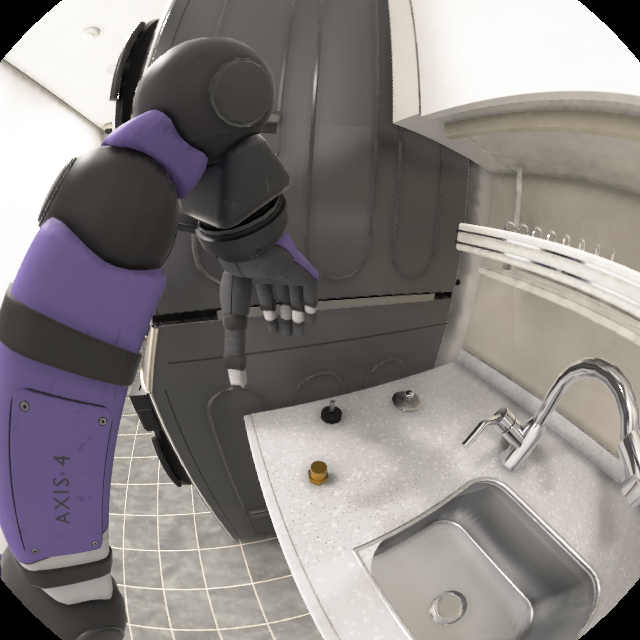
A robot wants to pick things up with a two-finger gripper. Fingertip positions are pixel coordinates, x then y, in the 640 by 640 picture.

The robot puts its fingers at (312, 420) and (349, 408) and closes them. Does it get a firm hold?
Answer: Yes

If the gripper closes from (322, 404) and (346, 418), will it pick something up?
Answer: Yes

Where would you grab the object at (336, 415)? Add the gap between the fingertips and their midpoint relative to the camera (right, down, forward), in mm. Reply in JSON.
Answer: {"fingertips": [[315, 412], [347, 415]], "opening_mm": 59, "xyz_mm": [21, 175, 437]}

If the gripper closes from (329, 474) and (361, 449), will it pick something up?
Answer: No

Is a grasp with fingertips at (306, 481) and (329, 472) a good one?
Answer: Yes

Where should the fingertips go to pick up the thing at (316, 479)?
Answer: [[301, 475], [335, 477]]

